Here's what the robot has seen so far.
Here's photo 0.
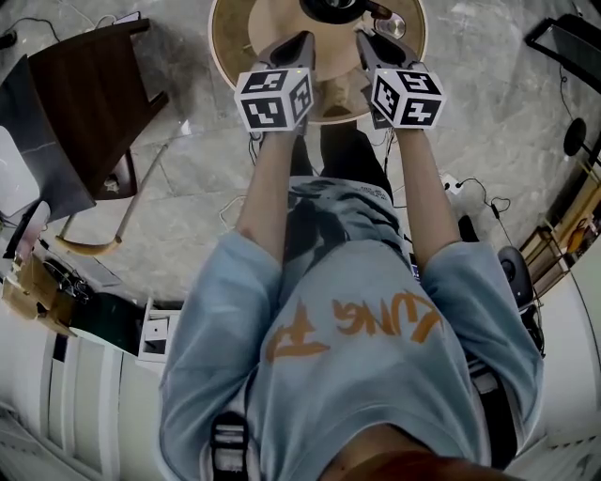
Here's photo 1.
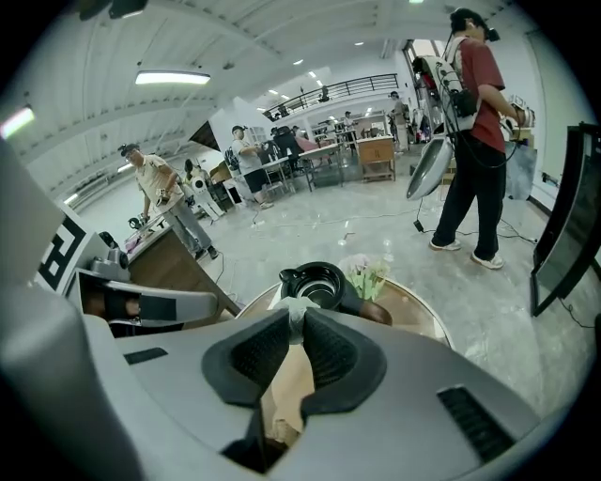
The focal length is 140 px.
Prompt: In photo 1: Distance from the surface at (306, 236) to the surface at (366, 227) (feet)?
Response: About 2.0 feet.

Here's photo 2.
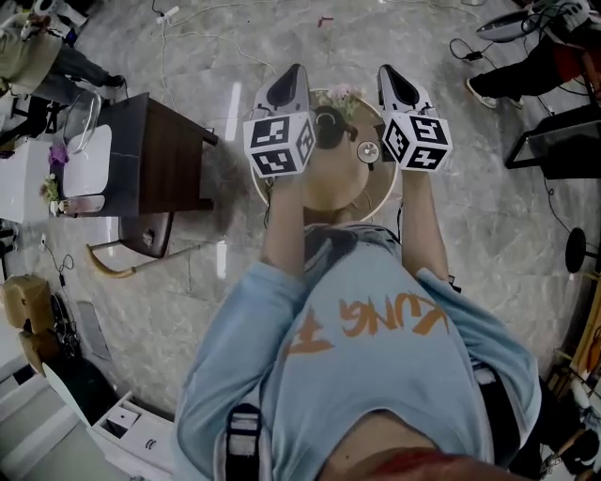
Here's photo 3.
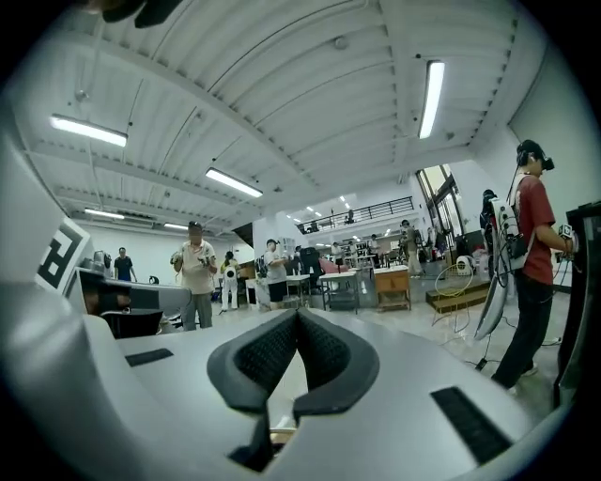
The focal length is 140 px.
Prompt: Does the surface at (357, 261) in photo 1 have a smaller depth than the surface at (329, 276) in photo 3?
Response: Yes.

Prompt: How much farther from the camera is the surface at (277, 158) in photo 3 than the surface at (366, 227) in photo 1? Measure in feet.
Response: 2.3 feet.

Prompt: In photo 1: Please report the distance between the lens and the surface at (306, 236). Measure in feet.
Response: About 4.9 feet.

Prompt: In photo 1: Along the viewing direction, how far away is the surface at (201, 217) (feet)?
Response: About 14.0 feet.

